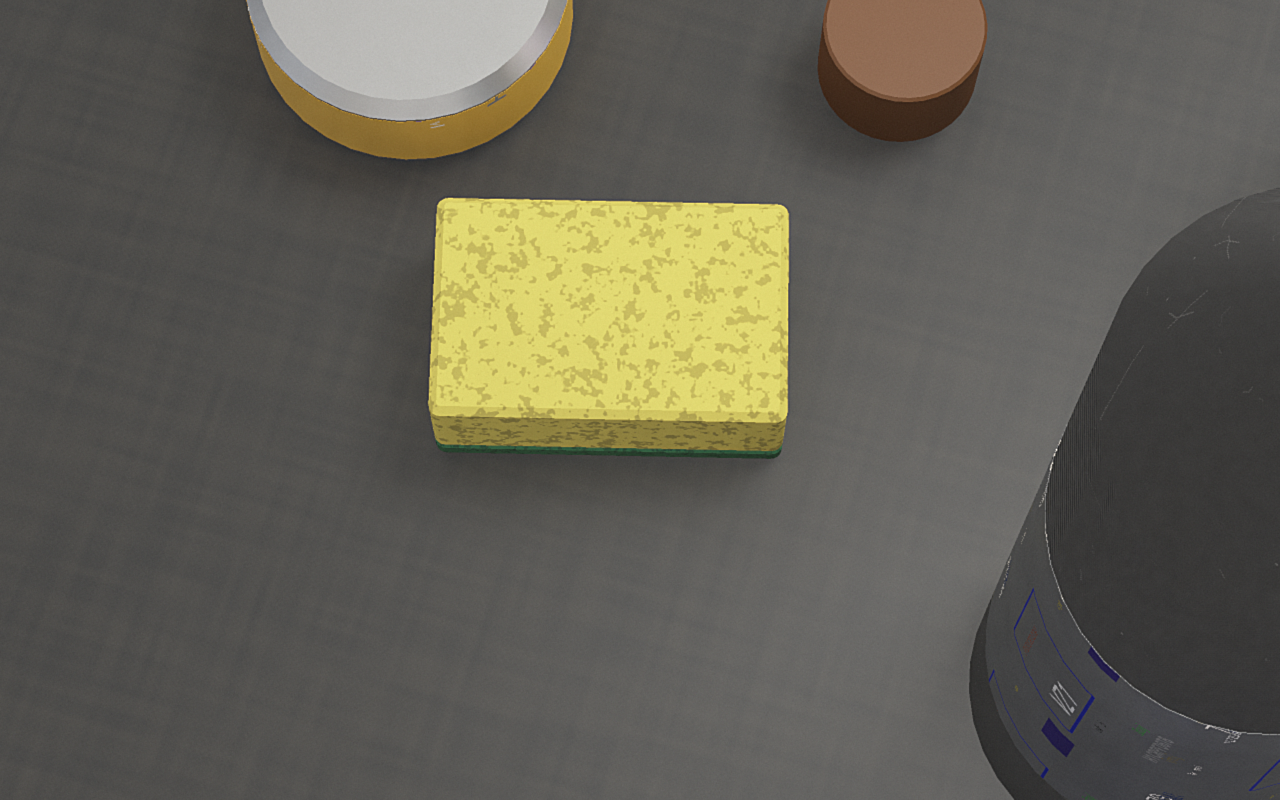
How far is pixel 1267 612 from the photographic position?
0.56 metres

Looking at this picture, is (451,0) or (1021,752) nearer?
(1021,752)

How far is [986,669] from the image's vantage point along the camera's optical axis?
757 millimetres

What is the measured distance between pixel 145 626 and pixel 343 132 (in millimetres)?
138

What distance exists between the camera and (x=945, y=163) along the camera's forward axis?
2.748 ft

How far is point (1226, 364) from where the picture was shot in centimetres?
54.1

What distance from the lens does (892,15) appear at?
0.82 m

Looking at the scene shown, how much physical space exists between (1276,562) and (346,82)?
13.21 inches

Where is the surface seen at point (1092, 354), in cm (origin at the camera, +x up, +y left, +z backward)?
(1.2, -11.8, -82.1)

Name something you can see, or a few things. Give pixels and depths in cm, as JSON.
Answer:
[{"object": "sponge", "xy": [610, 328], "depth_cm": 78.7}]

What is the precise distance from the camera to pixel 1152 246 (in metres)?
0.83

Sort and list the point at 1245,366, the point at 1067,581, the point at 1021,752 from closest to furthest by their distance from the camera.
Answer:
the point at 1245,366, the point at 1067,581, the point at 1021,752

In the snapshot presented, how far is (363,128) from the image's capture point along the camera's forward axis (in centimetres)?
81.6

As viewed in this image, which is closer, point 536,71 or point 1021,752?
point 1021,752

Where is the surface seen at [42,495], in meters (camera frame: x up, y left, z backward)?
(-0.024, 0.153, -0.809)

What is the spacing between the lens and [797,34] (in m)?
0.85

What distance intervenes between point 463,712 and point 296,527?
65mm

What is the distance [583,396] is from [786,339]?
2.08 inches
